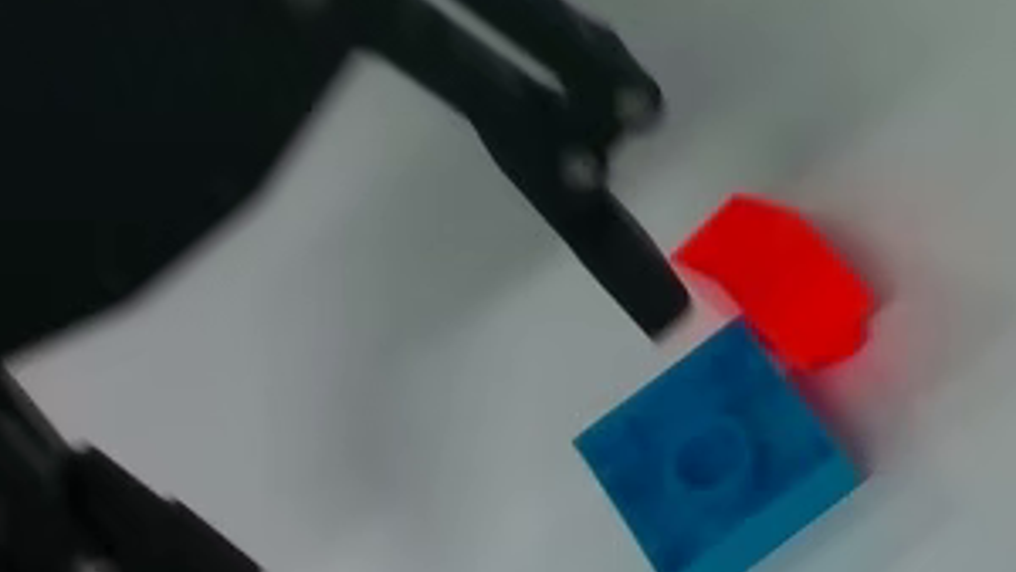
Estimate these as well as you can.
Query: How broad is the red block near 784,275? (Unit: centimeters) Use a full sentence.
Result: The breadth of the red block near 784,275 is about 1.7 cm.
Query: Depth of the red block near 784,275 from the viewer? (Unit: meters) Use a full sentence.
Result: In this image, the depth of the red block near 784,275 is roughly 0.308 m.
